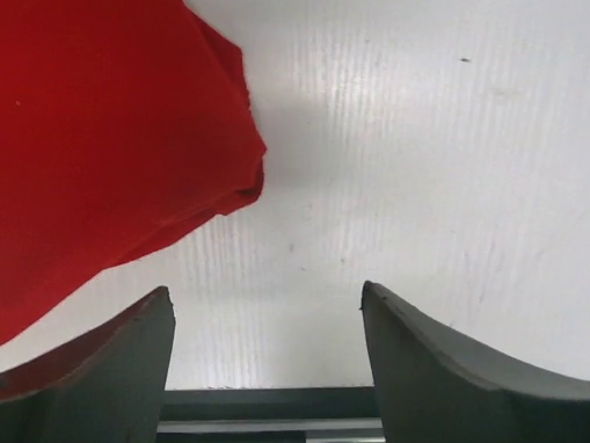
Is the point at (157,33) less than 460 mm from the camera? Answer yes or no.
yes
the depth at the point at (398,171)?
roughly 224 mm
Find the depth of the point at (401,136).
roughly 219 mm
